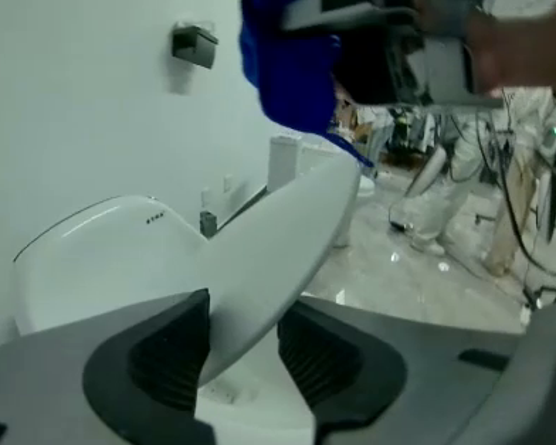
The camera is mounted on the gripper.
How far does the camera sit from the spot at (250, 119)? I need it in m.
~1.382 m
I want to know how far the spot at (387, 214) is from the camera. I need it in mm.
~2081 mm
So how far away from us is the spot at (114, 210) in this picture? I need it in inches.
~12.3 in
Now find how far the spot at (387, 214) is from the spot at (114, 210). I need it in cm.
~224.6 cm
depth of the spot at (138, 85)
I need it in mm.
~487 mm
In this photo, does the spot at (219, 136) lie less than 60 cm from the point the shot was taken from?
no
